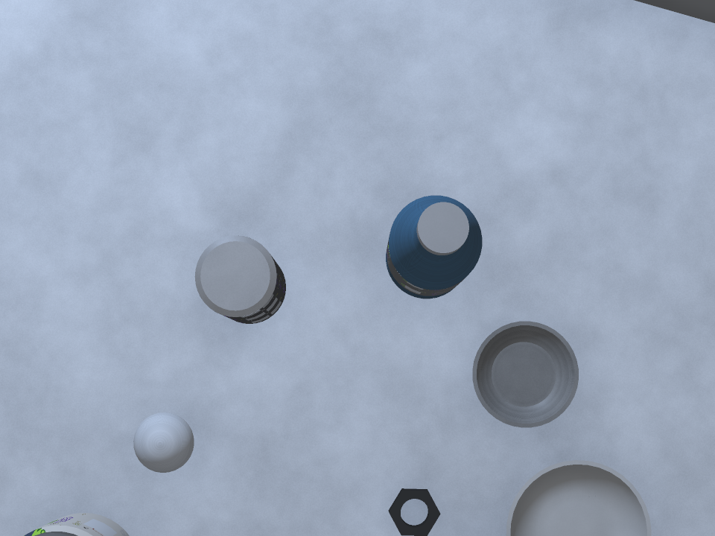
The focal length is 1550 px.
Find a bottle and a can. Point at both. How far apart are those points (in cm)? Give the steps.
Bottle: pixel (433, 246), depth ~ 90.4 cm
Can: pixel (240, 280), depth ~ 100.0 cm
Offset in the image plane ~ 12.1 cm
Depth offset = 100.0 - 90.4 = 9.6 cm
Total distance = sqrt(offset in the image plane**2 + depth offset**2) = sqrt(12.1**2 + 9.6**2) = 15.4 cm
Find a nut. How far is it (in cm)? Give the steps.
Location: (421, 527)
Opposite edges: (395, 522), (433, 501)
Size in the image = sqrt((433 - 395)**2 + (522 - 501)**2) = 43 px
Real size ~ 3.1 cm
Depth = focal length * real size / size in the image = 1550 * 3.1 / 43 = 111.7 cm
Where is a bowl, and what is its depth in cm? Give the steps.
Location: (525, 374)
Opposite edges: (488, 337), (563, 412)
Size in the image = sqrt((563 - 488)**2 + (412 - 337)**2) = 106 px
Real size ~ 7.6 cm
Depth = focal length * real size / size in the image = 1550 * 7.6 / 106 = 111.1 cm
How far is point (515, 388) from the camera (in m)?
1.12
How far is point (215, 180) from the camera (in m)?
1.14
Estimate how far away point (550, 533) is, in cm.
111.7
